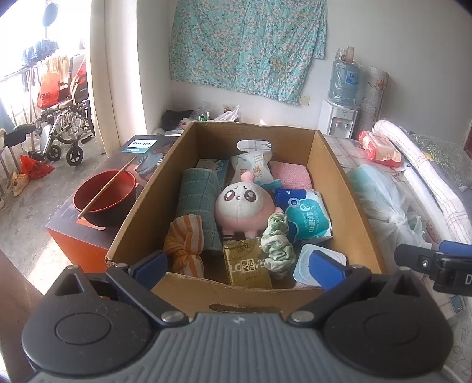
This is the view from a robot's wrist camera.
The green scrunchie less wide than 0.085 metres? Return a boolean.

true

Which is farther from the spot the photo was taken from, the orange striped cloth or the rolled green towel?

The rolled green towel is more distant.

What distance is there between the knotted white plastic bag located at (383, 206) and the tissue pack located at (245, 265)? A rough figure will do.

Estimated: 0.24 metres.

Straight-line distance, the rolled green towel located at (198, 200) to the cardboard box located at (351, 212)? A rough figure will do.

Around 0.23 metres, point to point.

